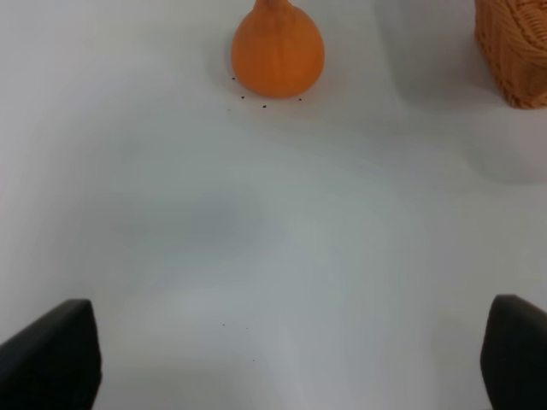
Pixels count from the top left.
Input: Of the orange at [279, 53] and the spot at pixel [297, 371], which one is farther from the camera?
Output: the orange at [279, 53]
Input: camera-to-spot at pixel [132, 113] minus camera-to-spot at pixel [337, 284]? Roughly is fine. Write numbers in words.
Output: ten centimetres
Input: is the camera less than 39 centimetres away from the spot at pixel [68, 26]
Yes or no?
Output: no
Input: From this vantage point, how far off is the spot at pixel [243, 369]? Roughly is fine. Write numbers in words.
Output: thirty-five centimetres
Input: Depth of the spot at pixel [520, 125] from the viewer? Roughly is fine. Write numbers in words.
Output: forty-five centimetres
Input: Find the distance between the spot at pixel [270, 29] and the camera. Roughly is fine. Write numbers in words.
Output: forty-three centimetres
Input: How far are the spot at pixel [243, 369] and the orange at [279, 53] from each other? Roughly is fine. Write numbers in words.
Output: twenty-five centimetres
